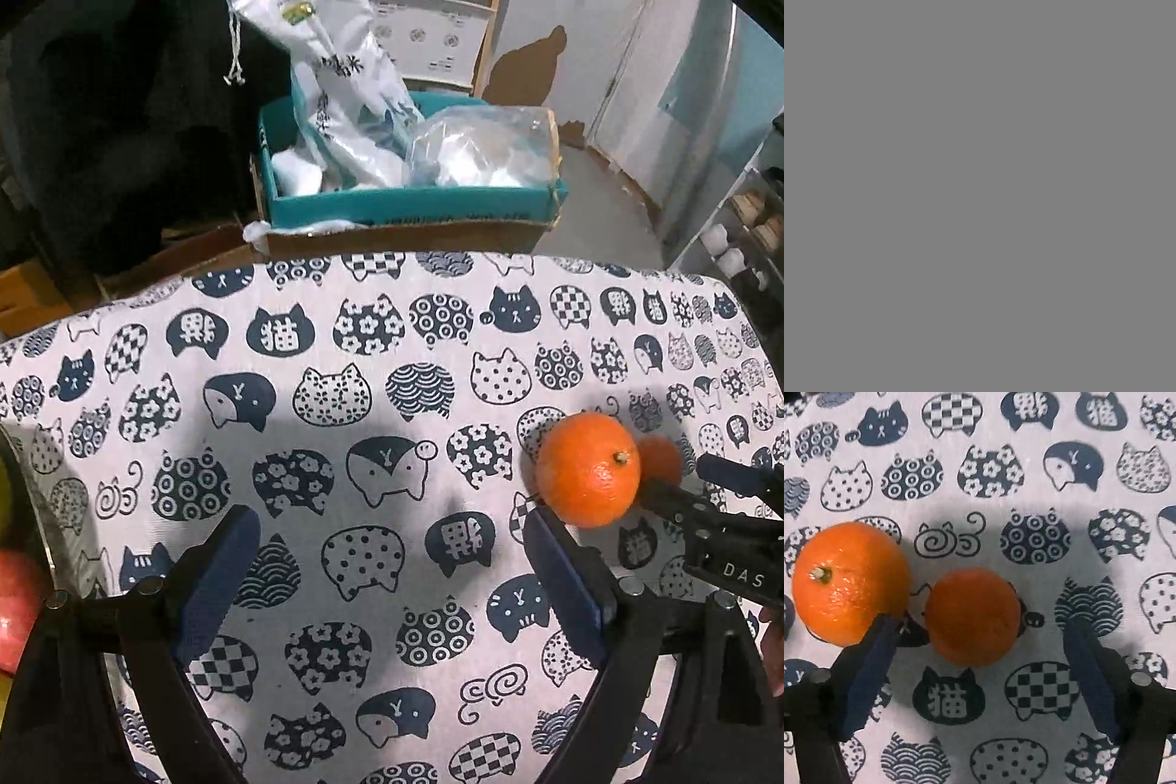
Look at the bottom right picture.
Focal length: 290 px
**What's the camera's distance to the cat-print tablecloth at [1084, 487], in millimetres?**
167 millimetres

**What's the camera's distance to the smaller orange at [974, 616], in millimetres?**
118 millimetres

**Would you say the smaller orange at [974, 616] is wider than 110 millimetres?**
nope

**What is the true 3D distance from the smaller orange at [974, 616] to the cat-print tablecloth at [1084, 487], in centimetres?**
10.6 centimetres

